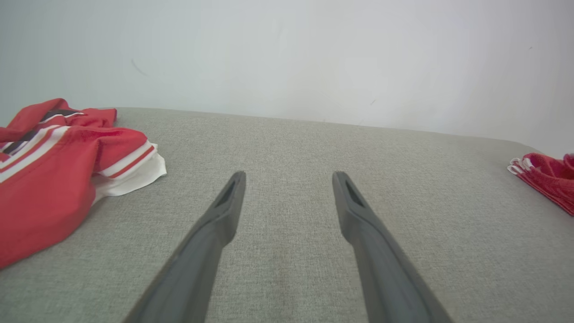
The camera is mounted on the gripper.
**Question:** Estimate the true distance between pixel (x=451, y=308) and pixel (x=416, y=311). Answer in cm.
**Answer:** approximately 16.7cm

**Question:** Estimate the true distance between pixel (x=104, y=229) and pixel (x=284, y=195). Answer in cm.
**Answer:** approximately 15.6cm

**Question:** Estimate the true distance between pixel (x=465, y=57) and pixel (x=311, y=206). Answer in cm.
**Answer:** approximately 58.7cm

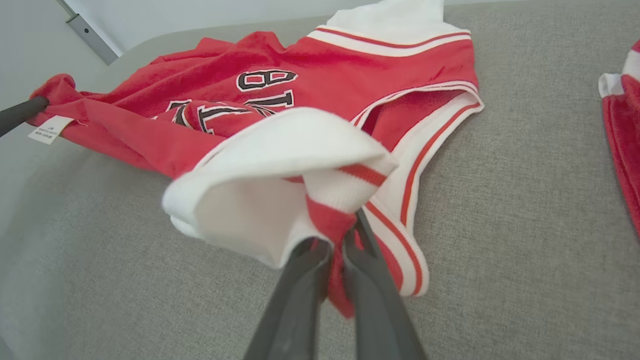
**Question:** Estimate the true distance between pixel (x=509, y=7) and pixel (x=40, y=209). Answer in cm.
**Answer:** approximately 51.3cm

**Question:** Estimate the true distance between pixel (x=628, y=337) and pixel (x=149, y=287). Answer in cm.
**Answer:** approximately 26.5cm

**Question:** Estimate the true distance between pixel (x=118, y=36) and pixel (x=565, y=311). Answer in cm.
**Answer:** approximately 118.9cm

